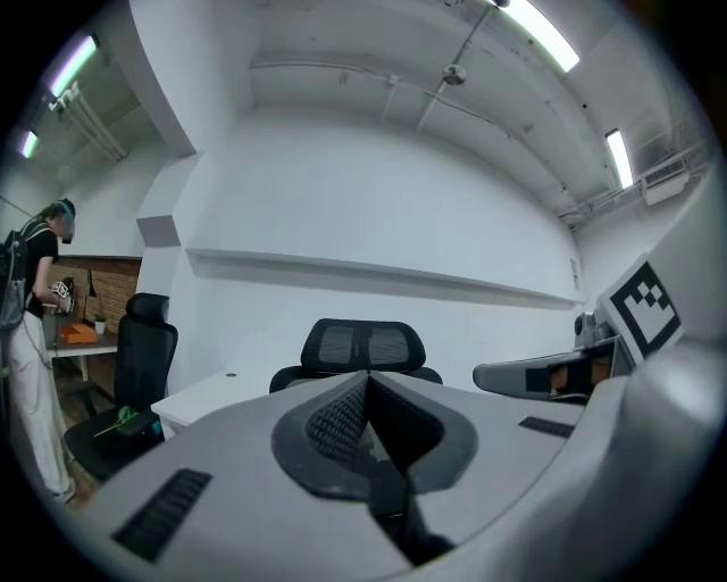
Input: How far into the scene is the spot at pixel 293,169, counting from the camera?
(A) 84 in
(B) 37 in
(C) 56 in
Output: (B)
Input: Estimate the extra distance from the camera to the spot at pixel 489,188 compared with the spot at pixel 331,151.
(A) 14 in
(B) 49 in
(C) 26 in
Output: (A)
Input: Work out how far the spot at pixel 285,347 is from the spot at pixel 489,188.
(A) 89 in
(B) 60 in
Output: (A)
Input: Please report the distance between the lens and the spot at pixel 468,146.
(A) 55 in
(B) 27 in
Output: (A)
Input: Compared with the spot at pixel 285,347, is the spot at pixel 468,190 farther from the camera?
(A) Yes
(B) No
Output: (A)
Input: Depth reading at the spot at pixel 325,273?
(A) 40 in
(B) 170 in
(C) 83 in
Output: (A)
